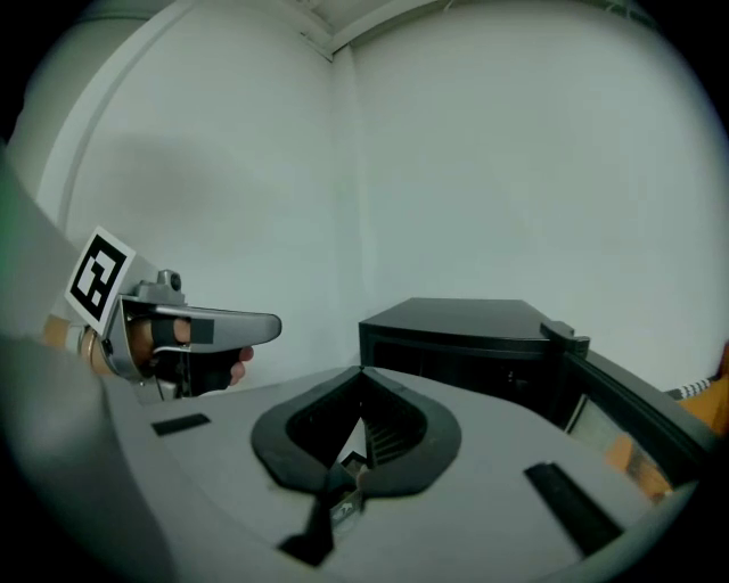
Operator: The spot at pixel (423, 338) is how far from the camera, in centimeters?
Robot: 28 centimeters
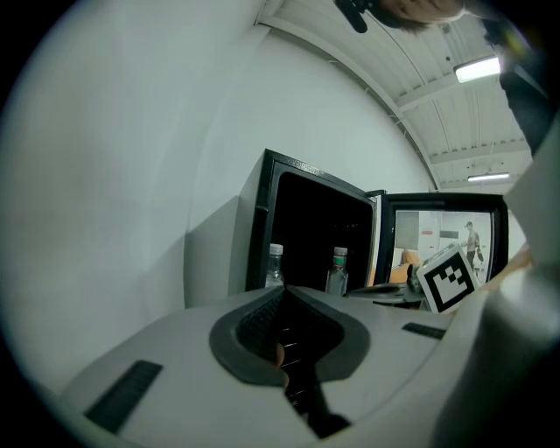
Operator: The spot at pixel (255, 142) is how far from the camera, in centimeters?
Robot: 57 centimeters
